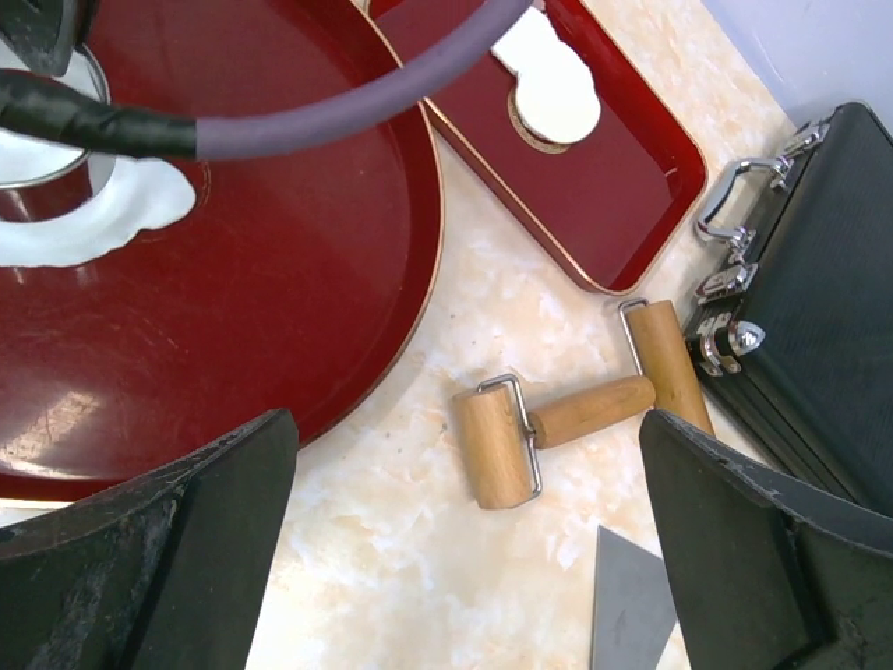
In this image, the closer of the small wooden roller at pixel (507, 432) and the black case at pixel (826, 328) to the gripper's fingertips is the small wooden roller.
Best lateral move for the gripper to line up with the round plate at pixel (76, 370): left.
the depth move for the round plate at pixel (76, 370) to reach the black case at pixel (826, 328), relative to the camera, is farther
